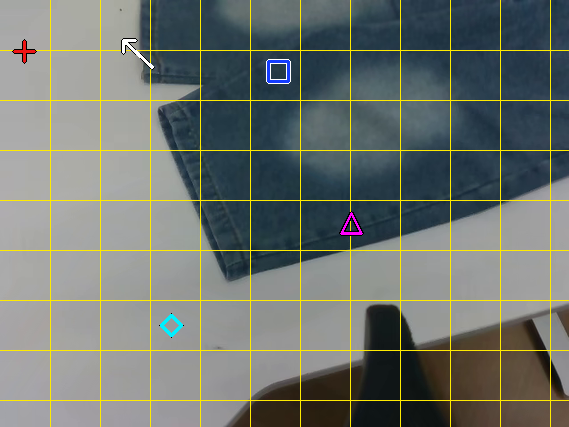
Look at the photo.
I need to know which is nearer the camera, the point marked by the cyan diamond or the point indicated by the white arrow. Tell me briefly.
The point marked by the cyan diamond, it seems.
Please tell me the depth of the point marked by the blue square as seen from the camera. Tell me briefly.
45.1 cm or so.
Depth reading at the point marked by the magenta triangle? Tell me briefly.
Somewhere near 40.7 cm.
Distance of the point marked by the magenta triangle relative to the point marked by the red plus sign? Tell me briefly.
Around 31.1 cm, point to point.
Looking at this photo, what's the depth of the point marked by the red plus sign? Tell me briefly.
46.2 cm from the camera.
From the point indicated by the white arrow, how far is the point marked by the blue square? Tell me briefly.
Straight line: 13.7 cm.
